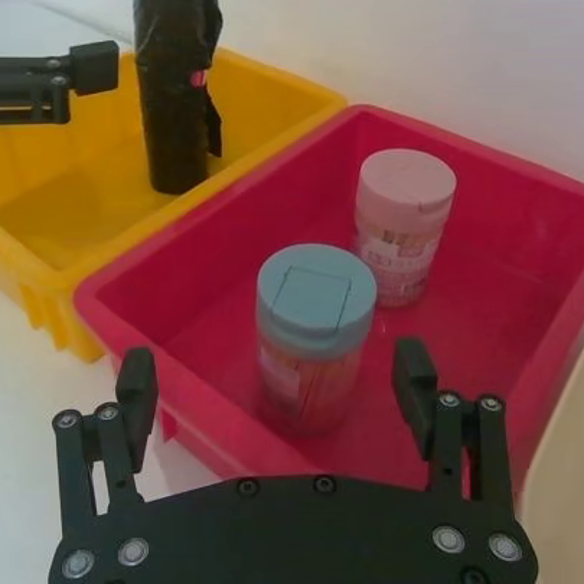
Input: What does the pink-lidded jar near (404, 217) measure across?
(a) 0.9 inches
(b) 0.5 inches
(c) 1.8 inches
(d) 3.6 inches
Output: (c) 1.8 inches
Input: Longest side of the pink-lidded jar near (404, 217) — how long?
(a) 6.2 inches
(b) 24.8 inches
(c) 12.4 inches
(d) 3.1 inches
Output: (d) 3.1 inches
Input: Please report the distance between the lens and the pink-lidded jar near (404, 217).
(a) 20.6 inches
(b) 6.0 inches
(c) 11.1 inches
Output: (c) 11.1 inches
Input: Which object, the red bin near (512, 173) or the blue-lidded jar near (315, 325), has more distance to the camera?
(a) the red bin
(b) the blue-lidded jar
Output: (a) the red bin
Input: how far is the pink-lidded jar near (404, 217) from the garbage bag near (173, 65) in real life
(a) 12.4 inches
(b) 6.5 inches
(c) 23.5 inches
Output: (b) 6.5 inches
